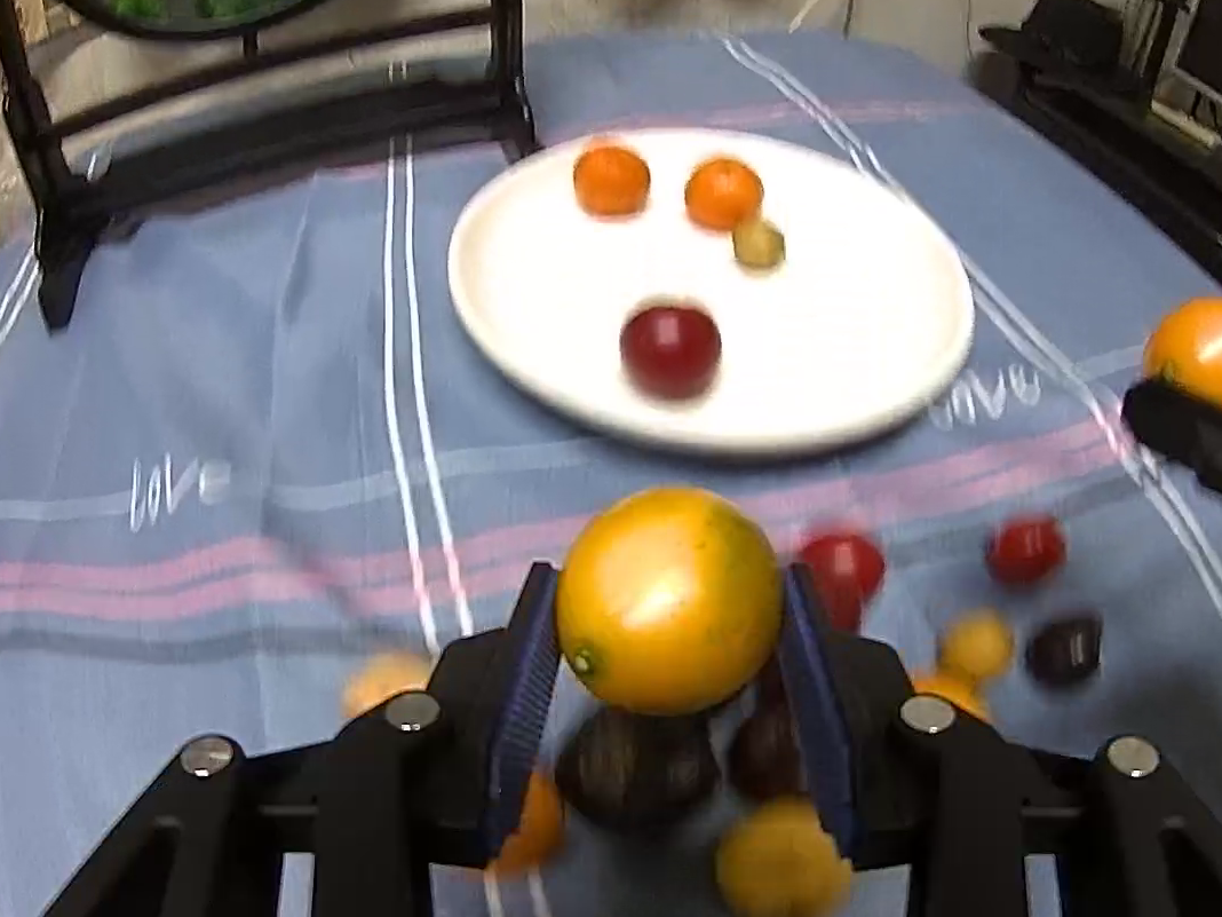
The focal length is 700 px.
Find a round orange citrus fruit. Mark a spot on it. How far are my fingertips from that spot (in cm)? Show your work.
Where the fingertips would meet: at (665, 583), depth ≈ 13.1 cm
Round orange citrus fruit: at (669, 585), depth ≈ 10.1 cm
Forward = object depth − fingertip depth = 10.1 − 13.1 = -3.0 cm
Right of the fingertips ≈ 0.1 cm
Down from the fingertips ≈ -0.8 cm
Straight-line distance = √(forward² + right² + down²) = √((-3.0)² + 0.1² + (-0.8)²) = 3.1 cm
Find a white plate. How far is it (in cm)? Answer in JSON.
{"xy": [841, 342], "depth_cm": 33.2}
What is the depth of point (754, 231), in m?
0.356
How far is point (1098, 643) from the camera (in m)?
0.204
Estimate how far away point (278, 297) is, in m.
0.332
